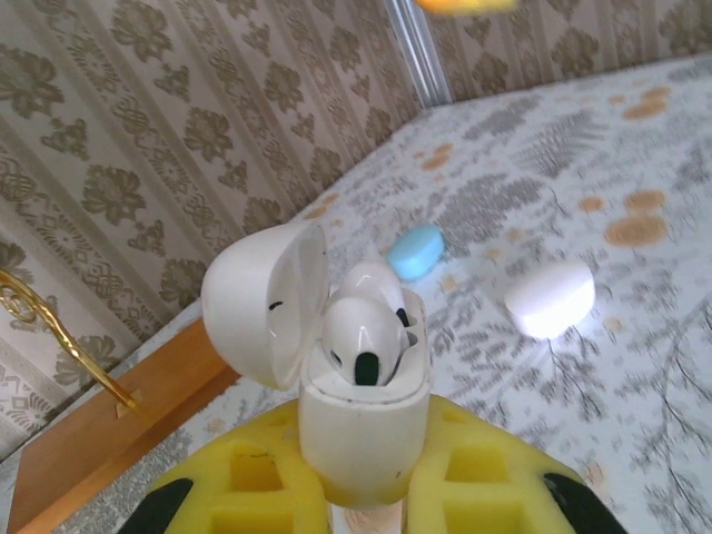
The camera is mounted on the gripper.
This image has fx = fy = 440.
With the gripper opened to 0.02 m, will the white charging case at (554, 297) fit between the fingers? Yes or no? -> no
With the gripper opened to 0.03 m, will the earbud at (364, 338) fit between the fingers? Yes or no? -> yes
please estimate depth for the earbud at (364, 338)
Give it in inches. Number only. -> 2.6
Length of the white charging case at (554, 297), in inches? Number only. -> 2.2
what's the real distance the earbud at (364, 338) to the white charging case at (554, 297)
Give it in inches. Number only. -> 9.2
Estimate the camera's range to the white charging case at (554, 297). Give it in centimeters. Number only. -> 26.6
